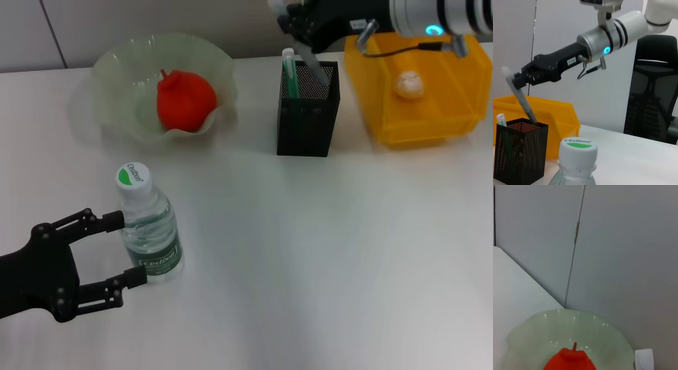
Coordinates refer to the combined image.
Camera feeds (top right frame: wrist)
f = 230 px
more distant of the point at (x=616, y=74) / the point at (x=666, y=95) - the point at (x=666, y=95)
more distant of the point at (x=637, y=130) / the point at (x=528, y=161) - the point at (x=637, y=130)
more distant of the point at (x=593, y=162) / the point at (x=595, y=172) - the point at (x=595, y=172)
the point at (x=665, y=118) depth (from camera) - 66 inches
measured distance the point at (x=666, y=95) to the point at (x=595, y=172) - 51 inches
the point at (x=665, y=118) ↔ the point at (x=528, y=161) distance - 56 inches
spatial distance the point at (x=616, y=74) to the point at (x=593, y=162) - 28 inches
